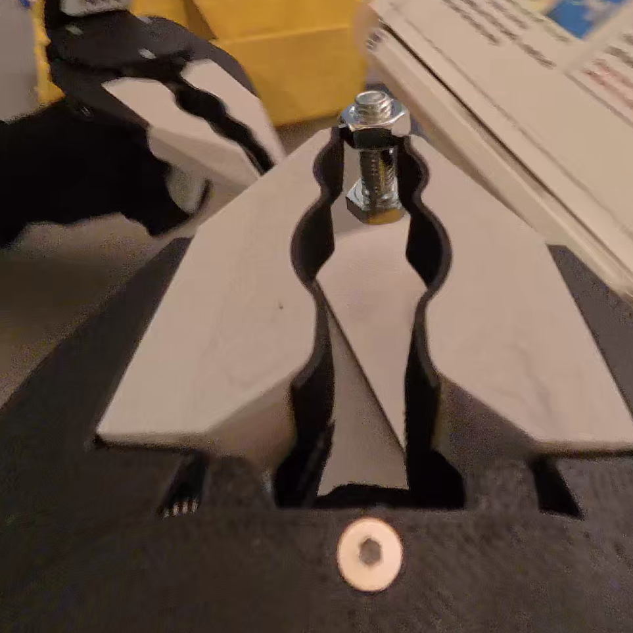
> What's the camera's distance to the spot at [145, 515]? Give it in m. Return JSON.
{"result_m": 0.065}
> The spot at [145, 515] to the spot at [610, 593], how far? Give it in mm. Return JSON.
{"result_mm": 46}
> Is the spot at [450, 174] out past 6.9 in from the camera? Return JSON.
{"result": false}
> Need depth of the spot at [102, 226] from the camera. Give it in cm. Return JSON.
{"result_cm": 42.2}
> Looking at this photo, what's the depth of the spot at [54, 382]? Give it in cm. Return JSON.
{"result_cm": 7.7}
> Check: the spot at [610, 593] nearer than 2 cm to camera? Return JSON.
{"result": false}
